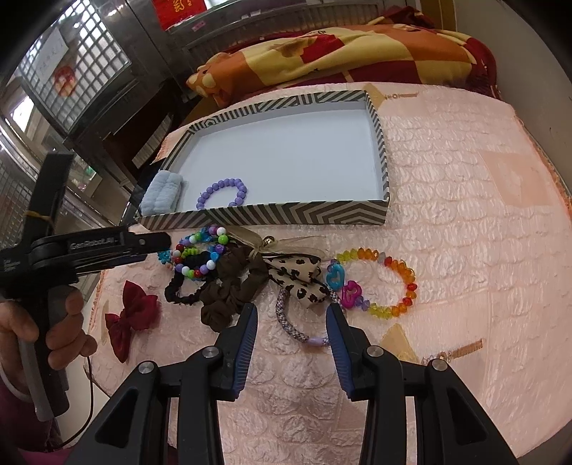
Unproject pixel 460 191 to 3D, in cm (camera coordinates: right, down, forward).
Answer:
(19.5, -7.0, 18.5)

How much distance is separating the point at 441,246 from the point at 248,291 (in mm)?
182

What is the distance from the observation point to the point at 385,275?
176 millimetres

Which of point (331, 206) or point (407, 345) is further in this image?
point (331, 206)

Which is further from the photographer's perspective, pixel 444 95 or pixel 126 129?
pixel 126 129

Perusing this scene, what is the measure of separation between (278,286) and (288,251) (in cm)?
3.3

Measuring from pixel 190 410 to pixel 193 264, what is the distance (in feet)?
0.603

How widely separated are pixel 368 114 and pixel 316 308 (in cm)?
28.1

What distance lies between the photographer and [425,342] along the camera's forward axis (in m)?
0.141

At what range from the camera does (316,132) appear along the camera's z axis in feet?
0.914

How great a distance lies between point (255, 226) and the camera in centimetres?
23.3

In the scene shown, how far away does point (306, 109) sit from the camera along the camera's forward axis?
30.6 centimetres

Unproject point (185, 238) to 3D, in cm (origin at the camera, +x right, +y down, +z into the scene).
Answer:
(-12.7, -1.9, 25.4)

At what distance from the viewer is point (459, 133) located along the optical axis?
0.218 m

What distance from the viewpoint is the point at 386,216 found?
19.8 centimetres

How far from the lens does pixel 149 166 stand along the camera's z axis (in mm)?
390

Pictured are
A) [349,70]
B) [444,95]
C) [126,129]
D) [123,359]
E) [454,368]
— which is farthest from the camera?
[126,129]

